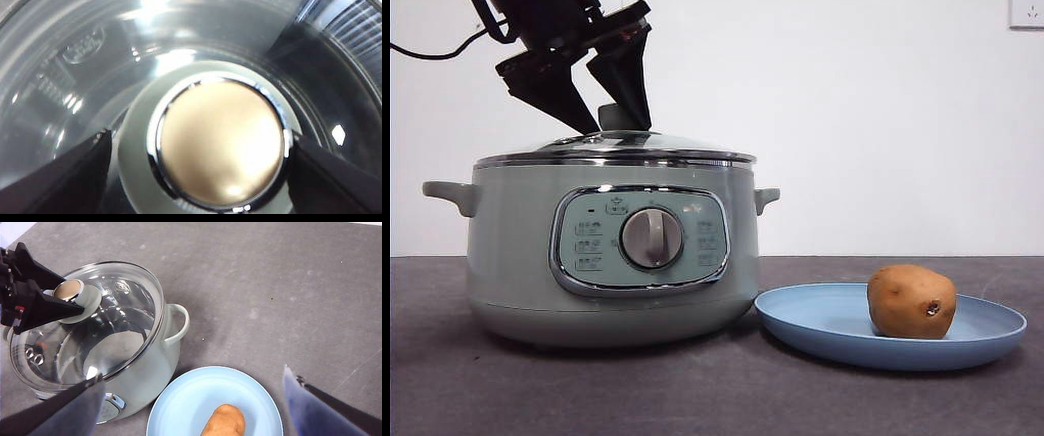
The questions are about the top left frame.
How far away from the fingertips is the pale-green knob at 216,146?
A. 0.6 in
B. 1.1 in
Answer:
B
